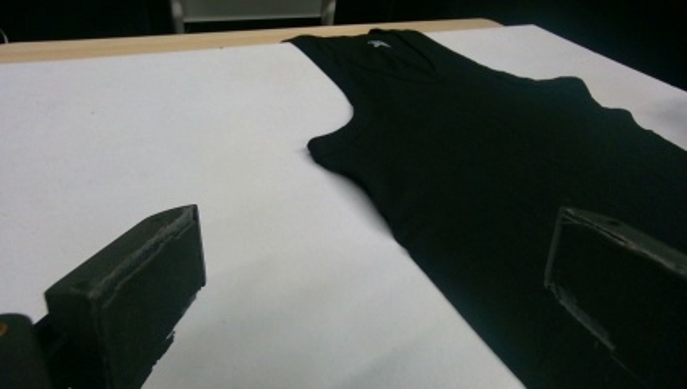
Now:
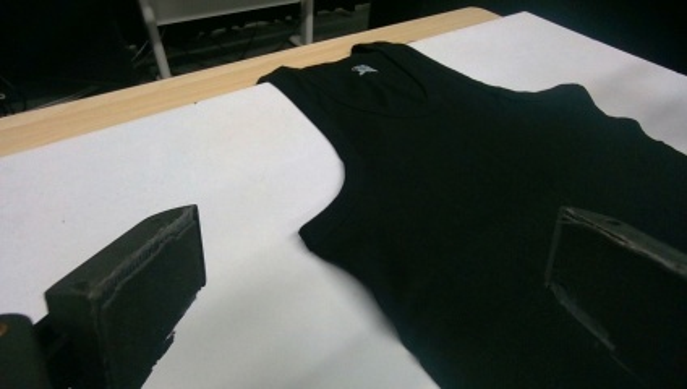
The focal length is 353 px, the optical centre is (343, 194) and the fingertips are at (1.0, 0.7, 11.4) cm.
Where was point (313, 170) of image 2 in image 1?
[325, 107]
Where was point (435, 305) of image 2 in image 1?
[427, 213]
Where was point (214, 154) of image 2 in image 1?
[235, 85]
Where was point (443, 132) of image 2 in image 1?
[447, 96]
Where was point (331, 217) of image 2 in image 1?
[338, 139]
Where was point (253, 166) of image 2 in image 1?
[270, 97]
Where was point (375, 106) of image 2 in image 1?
[386, 70]
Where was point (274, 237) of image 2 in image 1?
[285, 148]
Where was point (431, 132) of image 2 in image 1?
[436, 94]
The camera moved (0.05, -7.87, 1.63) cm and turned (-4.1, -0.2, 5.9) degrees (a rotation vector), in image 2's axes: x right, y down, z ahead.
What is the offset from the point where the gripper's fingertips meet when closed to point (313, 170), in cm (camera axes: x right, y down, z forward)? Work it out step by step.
Same point in image 1: (325, 107)
Lens distortion: small
With the camera's turn undone = (325, 107) rotated by (4.1, 0.2, -5.9) degrees = (316, 82)
Disparity in y = 82 − 170 = -88 px
Pixels from centre = 82 − 194 = -112 px
Depth = (focal length × move down − pixels from centre × move ahead) ÷ disparity = (353 × (-7.87) − (-112) × 1.63) ÷ (-88) = (-2778.11 − (-182.56)) ÷ (-88) = -2595.55 ÷ (-88) = 29.5 cm
Right of the camera = (x − centre x) × depth ÷ focal length = (313 − 343) × 29.5 ÷ 353 = -2.5 cm
Down from the camera = (y − centre y) × depth ÷ focal length = (170 − 194) × 29.5 ÷ 353 = -2.0 cm
From the fingertips = (right, down, depth) − fingertips = (-2.5, -2.0, 29.5) − (1.0, 0.7, 11.4) = (-3.5, -2.7, 18.1) cm
Would closing now pinch that exact spot? no
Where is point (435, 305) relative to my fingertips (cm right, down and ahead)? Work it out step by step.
Same point in image 1: (427, 213)
Lens distortion: small
With the camera's turn undone = (427, 213) rotated by (4.1, 0.2, -5.9) degrees = (428, 179)
Disparity in y = 179 − 305 = -126 px
Pixels from centre = 179 − 194 = -15 px
Depth = (focal length × move down − pixels from centre × move ahead) ÷ disparity = (353 × (-7.87) − (-15) × 1.63) ÷ (-126) = (-2778.11 − (-24.45)) ÷ (-126) = -2753.66 ÷ (-126) = 21.9 cm
Right of the camera = (x − centre x) × depth ÷ focal length = (435 − 343) × 21.9 ÷ 353 = 5.7 cm
Down from the camera = (y − centre y) × depth ÷ focal length = (305 − 194) × 21.9 ÷ 353 = 6.9 cm
From the fingertips = (right, down, depth) − fingertips = (5.7, 6.9, 21.9) − (1.0, 0.7, 11.4) = (4.7, 6.2, 10.5) cm
Would closing now pinch that exact spot? no
